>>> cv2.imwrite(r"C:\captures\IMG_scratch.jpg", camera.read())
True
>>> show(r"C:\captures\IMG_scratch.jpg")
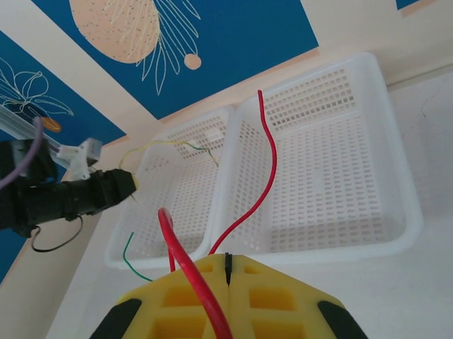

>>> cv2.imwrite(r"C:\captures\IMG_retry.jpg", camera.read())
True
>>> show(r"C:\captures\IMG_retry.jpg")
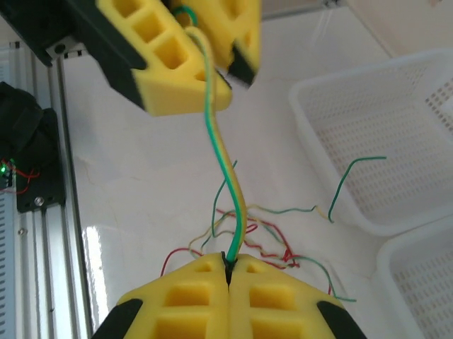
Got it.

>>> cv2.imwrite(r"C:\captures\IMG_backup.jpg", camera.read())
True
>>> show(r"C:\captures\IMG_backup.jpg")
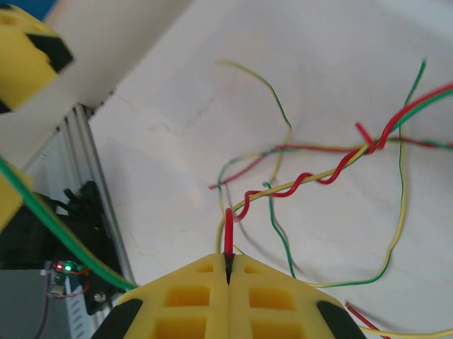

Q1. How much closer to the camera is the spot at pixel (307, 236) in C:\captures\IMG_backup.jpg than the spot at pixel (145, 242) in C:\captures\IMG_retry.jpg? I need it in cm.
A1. 17

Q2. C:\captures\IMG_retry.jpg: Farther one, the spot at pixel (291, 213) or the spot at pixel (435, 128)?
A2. spot at pixel (435, 128)

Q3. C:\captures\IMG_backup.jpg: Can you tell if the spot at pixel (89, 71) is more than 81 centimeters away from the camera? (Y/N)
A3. N.

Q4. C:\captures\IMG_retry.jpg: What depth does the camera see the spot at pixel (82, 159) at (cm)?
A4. 49

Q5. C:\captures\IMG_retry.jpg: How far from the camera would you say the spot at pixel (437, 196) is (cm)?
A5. 47

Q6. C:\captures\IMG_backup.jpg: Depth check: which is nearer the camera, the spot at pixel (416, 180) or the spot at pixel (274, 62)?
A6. spot at pixel (416, 180)

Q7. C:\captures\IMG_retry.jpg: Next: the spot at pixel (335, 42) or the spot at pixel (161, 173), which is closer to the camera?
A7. spot at pixel (161, 173)

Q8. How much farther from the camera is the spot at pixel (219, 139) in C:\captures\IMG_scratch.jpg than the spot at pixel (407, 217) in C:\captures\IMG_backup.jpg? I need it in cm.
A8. 45

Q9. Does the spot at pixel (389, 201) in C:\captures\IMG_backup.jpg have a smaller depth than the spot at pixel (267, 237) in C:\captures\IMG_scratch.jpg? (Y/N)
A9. Y.

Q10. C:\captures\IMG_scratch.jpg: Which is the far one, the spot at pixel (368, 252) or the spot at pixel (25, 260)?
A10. spot at pixel (25, 260)

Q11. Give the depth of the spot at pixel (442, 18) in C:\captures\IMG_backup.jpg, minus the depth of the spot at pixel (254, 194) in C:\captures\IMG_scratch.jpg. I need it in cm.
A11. -25

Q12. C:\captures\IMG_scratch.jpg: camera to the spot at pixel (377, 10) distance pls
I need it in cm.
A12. 44

